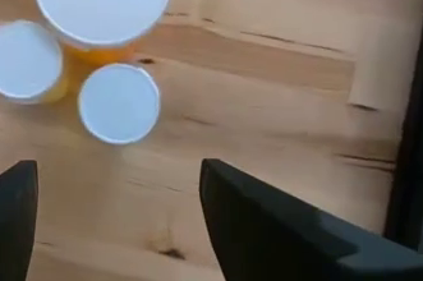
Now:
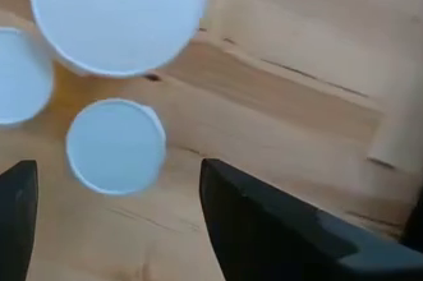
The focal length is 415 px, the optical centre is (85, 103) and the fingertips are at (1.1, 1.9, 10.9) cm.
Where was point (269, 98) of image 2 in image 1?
[253, 65]
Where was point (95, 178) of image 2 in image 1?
[106, 130]
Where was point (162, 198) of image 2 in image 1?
[175, 164]
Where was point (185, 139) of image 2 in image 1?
[186, 110]
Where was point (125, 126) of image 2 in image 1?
[125, 84]
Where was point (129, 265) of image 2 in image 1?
[152, 230]
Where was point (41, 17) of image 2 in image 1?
[45, 6]
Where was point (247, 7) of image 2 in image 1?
out of view
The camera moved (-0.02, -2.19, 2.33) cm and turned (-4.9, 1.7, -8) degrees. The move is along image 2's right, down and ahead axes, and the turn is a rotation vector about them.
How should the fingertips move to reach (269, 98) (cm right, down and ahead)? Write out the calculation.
Match in image 1: (253, 65)
Lens distortion: small
Corrected for the turn = (253, 65) rotated by (4.9, -1.7, 8) degrees = (246, 53)
Parallax in y = 53 − 98 = -45 px
Pixels from centre = 53 − 103 = -50 px
Depth = (focal length × move down − pixels from centre × move ahead) ÷ parallax = (415 × (-2.19) − (-50) × 2.33) ÷ (-45) = (-908.85 − (-116.5)) ÷ (-45) = -792.35 ÷ (-45) = 17.6 cm
Right of the camera = (x − centre x) × depth ÷ focal length = (269 − 85) × 17.6 ÷ 415 = 7.8 cm
Down from the camera = (y − centre y) × depth ÷ focal length = (98 − 103) × 17.6 ÷ 415 = -0.2 cm
Offset = (right, down, depth) − fingertips = (7.8, -0.2, 17.6) − (1.1, 1.9, 10.9) = (6.7, -2.1, 6.7) cm
Between the fingers? no
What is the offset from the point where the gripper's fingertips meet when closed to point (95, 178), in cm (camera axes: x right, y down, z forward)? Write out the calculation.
Match in image 1: (106, 130)
Lens distortion: small
Corrected for the turn = (106, 130) rotated by (4.9, -1.7, 8) degrees = (92, 96)
Parallax in y = 96 − 178 = -82 px
Pixels from centre = 96 − 103 = -7 px
Depth = (focal length × move down − pixels from centre × move ahead) ÷ parallax = (415 × (-2.19) − (-7) × 2.33) ÷ (-82) = (-908.85 − (-16.31)) ÷ (-82) = -892.54 ÷ (-82) = 10.9 cm
Right of the camera = (x − centre x) × depth ÷ focal length = (95 − 85) × 10.9 ÷ 415 = 0.3 cm
Down from the camera = (y − centre y) × depth ÷ focal length = (178 − 103) × 10.9 ÷ 415 = 2.0 cm
Offset = (right, down, depth) − fingertips = (0.3, 2.0, 10.9) − (1.1, 1.9, 10.9) = (-0.8, 0.1, 0.0) cm
Between the fingers? yes
